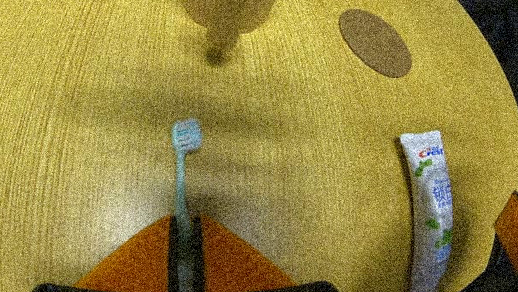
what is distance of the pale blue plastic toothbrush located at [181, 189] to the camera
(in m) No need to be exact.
0.15 metres
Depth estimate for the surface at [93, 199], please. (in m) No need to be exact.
0.13 metres
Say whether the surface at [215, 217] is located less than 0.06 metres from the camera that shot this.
no
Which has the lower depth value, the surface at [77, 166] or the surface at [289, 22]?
the surface at [77, 166]
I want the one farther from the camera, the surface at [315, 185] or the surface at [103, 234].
the surface at [315, 185]
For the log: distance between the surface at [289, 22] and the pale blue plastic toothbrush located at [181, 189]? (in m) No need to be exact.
0.17 metres
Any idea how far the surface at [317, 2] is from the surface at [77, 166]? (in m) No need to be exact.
0.26 metres
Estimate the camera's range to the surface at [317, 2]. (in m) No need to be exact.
0.23 metres
